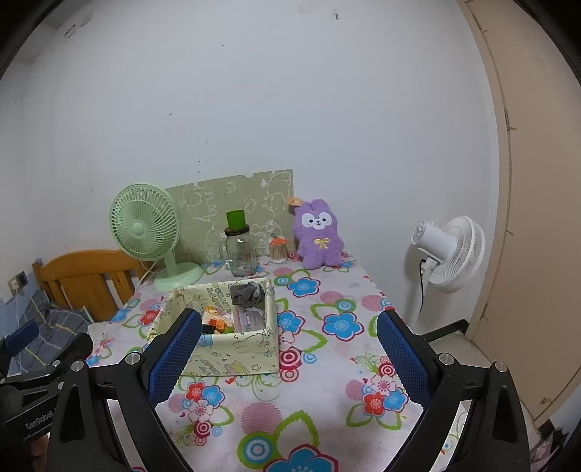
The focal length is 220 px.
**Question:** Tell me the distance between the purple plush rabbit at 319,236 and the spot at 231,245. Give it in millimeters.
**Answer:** About 253 mm

